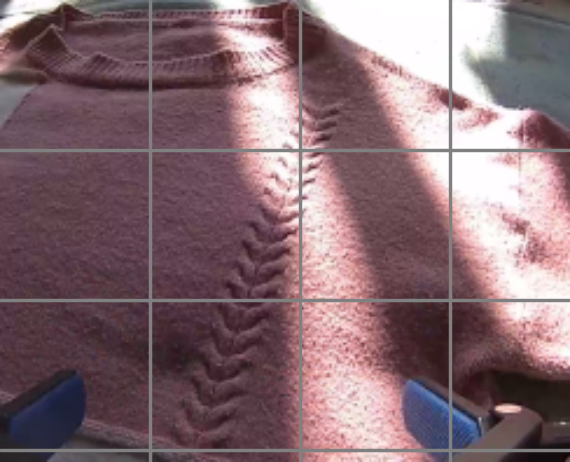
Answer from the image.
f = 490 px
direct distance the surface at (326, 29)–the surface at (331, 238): 15.7cm
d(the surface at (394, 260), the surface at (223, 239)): 7.5cm
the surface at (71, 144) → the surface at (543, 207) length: 25.4cm
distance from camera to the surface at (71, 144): 25.0cm
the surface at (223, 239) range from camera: 21.4cm
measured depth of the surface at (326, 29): 30.0cm
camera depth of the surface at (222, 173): 23.9cm
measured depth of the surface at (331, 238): 21.8cm
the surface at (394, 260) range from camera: 21.3cm
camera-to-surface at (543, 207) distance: 23.3cm
